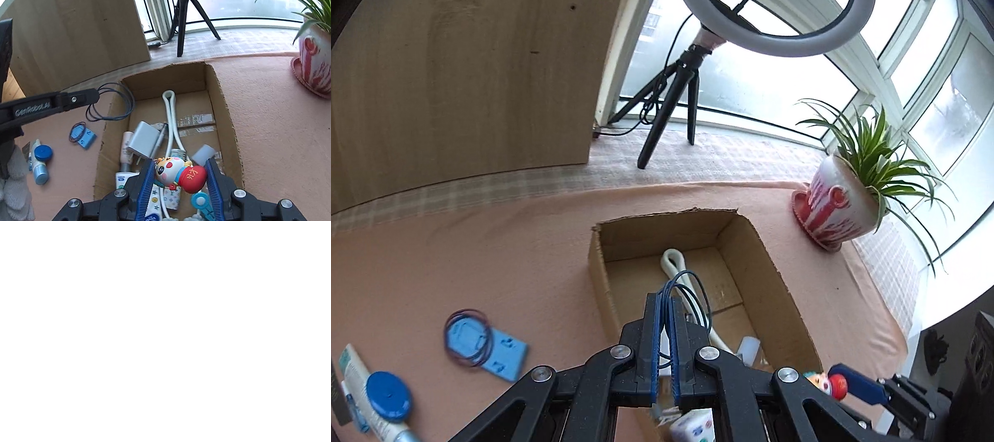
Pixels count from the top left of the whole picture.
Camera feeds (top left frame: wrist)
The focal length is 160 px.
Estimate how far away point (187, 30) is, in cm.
46.8
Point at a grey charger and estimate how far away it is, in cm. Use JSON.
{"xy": [142, 140], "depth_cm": 23.0}
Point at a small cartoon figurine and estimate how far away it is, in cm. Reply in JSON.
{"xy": [179, 172], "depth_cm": 11.2}
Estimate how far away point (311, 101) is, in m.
0.248
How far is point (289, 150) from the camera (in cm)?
20.8
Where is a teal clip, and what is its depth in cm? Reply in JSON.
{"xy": [203, 206], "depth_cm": 16.4}
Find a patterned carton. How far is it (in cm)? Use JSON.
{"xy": [153, 203], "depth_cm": 17.2}
